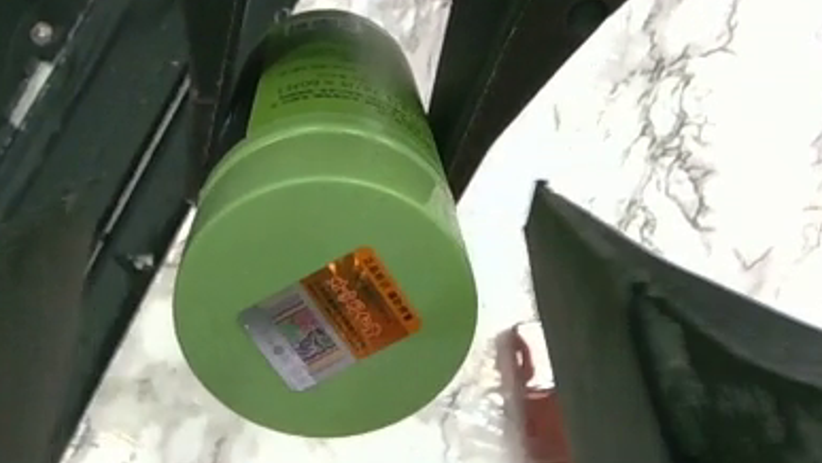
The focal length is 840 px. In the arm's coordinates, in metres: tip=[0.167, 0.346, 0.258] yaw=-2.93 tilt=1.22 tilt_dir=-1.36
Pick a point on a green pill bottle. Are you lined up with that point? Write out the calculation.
Green pill bottle: pixel (326, 304)
Where the gripper would land if it went straight down: (305, 218)
Gap right in the picture ≈ 0.004 m
Gap up in the picture ≈ -0.016 m
Picture right, in the arm's axes = (cos(yaw), sin(yaw)) = (cos(-2.93), sin(-2.93)) = (-0.978, -0.210)
Picture up, in the arm's axes = (-sin(yaw), cos(yaw)) = (0.210, -0.978)
Move = gap right × picture right + gap up × picture up = 0.004 × (-0.978, -0.210) + (-0.016) × (0.210, -0.978) = (-0.007, 0.015) m
New position = tip + move = (0.167, 0.346) + (-0.007, 0.015) = (0.160, 0.361) m
Length of the move = √((-0.007)² + 0.015²) = 0.017 m
Lined up (within 0.02 m)? 0.017 < 0.02, so yes
